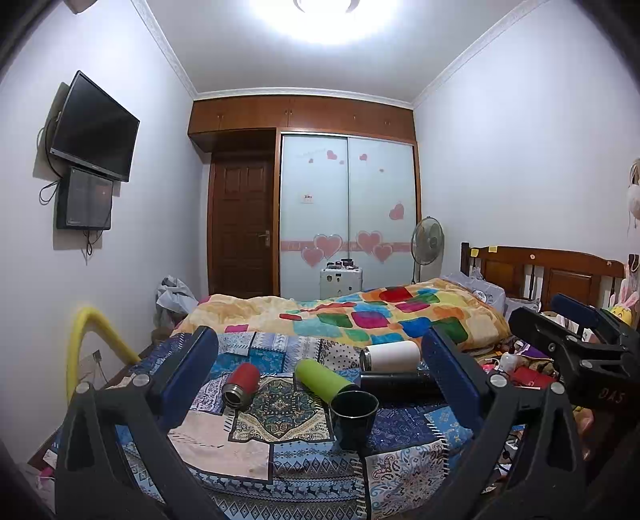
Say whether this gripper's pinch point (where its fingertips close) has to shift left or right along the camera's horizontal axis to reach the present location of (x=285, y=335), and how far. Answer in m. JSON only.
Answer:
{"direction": "left", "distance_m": 0.123}

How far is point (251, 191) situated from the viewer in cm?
290.1

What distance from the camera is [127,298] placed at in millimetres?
1251

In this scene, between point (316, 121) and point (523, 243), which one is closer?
point (523, 243)

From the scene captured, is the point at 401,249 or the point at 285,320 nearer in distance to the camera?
the point at 285,320

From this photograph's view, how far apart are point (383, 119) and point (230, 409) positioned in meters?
2.870

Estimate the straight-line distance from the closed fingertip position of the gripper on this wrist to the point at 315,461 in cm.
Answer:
29.6

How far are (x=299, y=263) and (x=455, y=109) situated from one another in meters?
2.102

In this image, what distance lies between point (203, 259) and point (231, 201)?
31.92 inches

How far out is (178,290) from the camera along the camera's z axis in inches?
69.32

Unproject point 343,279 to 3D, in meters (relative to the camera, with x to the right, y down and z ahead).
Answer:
(0.191, 0.187, 2.088)

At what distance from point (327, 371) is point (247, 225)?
2.687 metres

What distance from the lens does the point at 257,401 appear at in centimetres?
44.1

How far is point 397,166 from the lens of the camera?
8.101 ft

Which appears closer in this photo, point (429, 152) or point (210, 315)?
point (210, 315)

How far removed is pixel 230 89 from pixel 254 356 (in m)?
2.692

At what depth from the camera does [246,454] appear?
0.276 meters

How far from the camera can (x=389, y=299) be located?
134.9 cm

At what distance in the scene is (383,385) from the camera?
0.426 meters

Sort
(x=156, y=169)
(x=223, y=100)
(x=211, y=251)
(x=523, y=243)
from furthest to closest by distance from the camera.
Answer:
(x=211, y=251)
(x=223, y=100)
(x=156, y=169)
(x=523, y=243)

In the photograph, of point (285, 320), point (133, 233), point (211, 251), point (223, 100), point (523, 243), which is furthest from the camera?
point (211, 251)

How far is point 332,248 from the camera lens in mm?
2452

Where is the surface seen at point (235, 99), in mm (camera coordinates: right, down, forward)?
(-942, -1737, 2174)

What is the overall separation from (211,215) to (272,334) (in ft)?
8.246

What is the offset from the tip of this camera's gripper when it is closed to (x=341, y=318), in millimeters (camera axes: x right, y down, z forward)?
(87, 226, 910)

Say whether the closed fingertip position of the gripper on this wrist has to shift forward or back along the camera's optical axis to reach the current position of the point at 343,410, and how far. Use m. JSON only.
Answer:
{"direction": "forward", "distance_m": 0.207}

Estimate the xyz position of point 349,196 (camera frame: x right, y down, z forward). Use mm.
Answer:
(293, -625, 2438)
